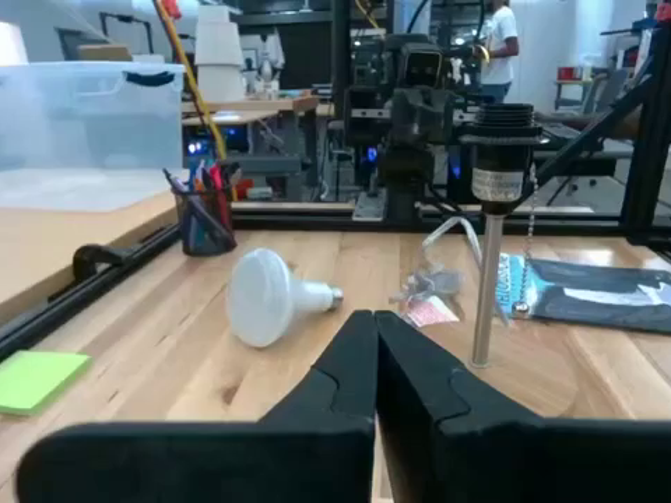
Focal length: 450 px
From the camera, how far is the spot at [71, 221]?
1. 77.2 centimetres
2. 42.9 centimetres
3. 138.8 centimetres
1. 77.2 centimetres
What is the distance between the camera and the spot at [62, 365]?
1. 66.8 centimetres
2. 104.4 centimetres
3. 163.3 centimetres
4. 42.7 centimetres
4. 42.7 centimetres
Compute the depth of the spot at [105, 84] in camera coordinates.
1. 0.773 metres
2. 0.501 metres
1. 0.773 metres
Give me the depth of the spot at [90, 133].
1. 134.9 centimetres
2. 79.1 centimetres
2. 79.1 centimetres
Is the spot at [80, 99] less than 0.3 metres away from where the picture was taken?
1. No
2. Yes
1. No
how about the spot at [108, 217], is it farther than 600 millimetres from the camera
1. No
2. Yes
2. Yes
